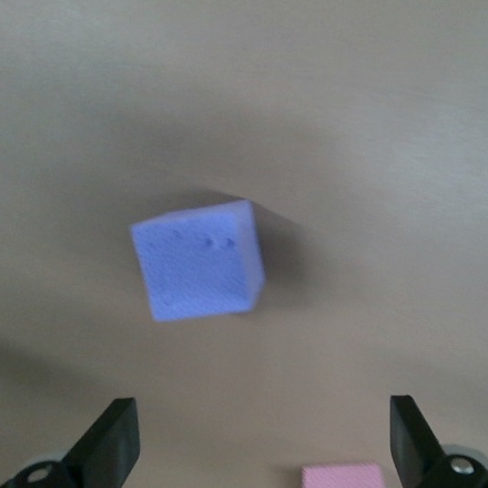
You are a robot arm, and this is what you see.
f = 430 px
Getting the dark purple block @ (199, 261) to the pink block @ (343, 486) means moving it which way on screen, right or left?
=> Right
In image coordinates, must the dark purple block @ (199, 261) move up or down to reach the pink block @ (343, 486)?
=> Down
